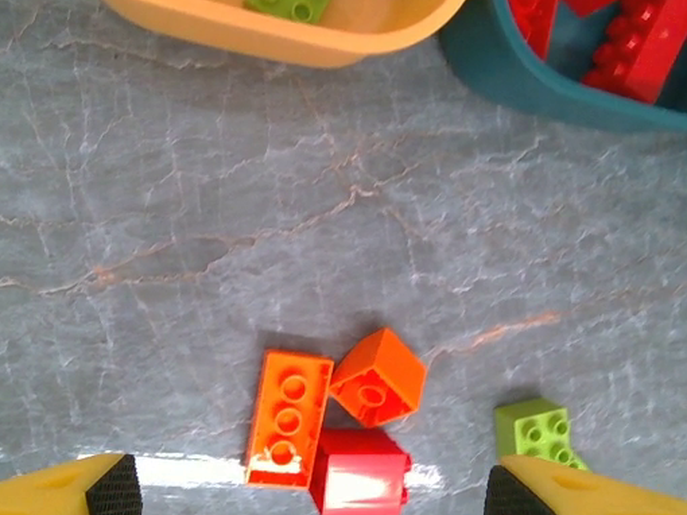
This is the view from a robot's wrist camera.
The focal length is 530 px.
How far does the camera sit from pixel (592, 414)?
A) 15.2 cm
B) 7.5 cm
C) 31.2 cm
C) 31.2 cm
What depth does the camera see pixel (383, 274) at?
A) 87.9 cm
B) 39.9 cm
C) 59.2 cm
D) 26.9 cm
D) 26.9 cm
From this vantage point, how far off is pixel (74, 72)?
A) 37.1 cm
B) 22.2 cm
B) 22.2 cm
Tell me which of pixel (206, 437) and pixel (526, 186) is more distant from the lens.
A) pixel (206, 437)
B) pixel (526, 186)
B) pixel (526, 186)
Can you tell how far pixel (354, 252) is from the camera?
A) 43.6 cm
B) 16.0 cm
C) 26.4 cm
C) 26.4 cm
What's the distance to pixel (629, 7) from the camera position?
A) 16.2 cm
B) 28.7 cm
B) 28.7 cm
In the actual world, pixel (206, 437) is how far from pixel (592, 414)?
A) 50.4 cm
B) 33.3 cm
C) 76.5 cm
D) 21.9 cm
D) 21.9 cm
